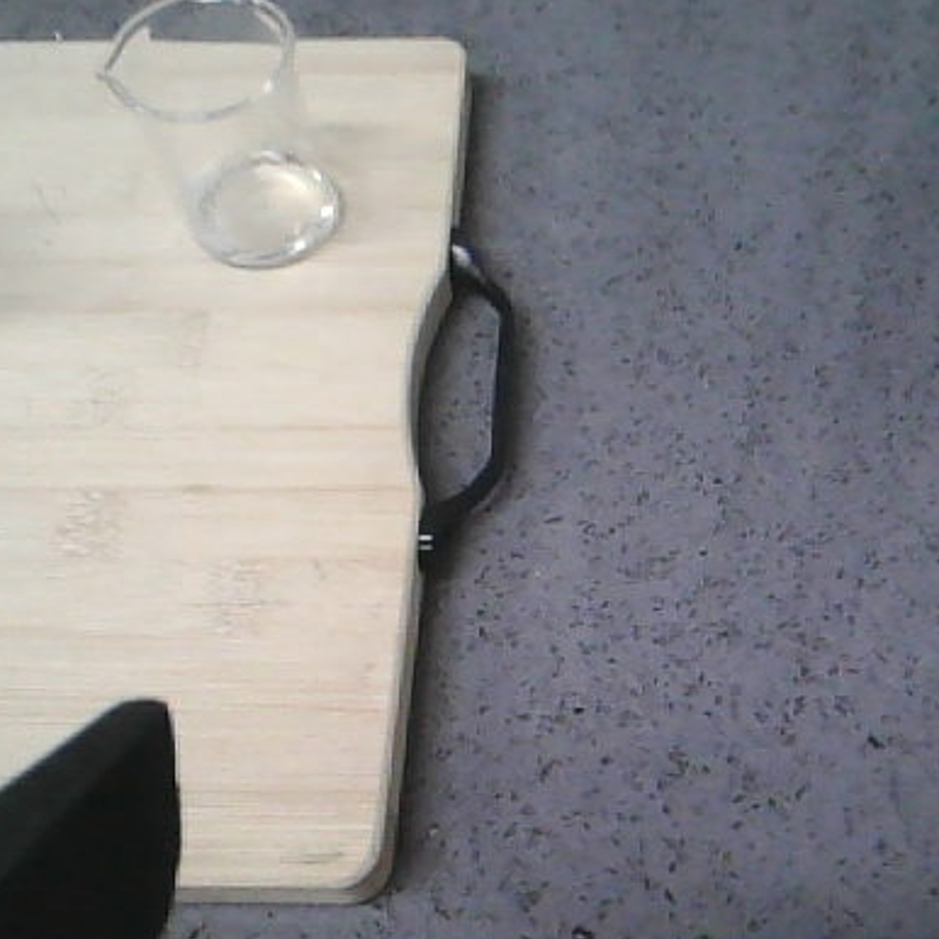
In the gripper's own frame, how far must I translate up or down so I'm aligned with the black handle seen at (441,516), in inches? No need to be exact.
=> 2 inches down
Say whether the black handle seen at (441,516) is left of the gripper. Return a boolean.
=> True
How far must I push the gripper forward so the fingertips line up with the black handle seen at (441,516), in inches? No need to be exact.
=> ~7 inches
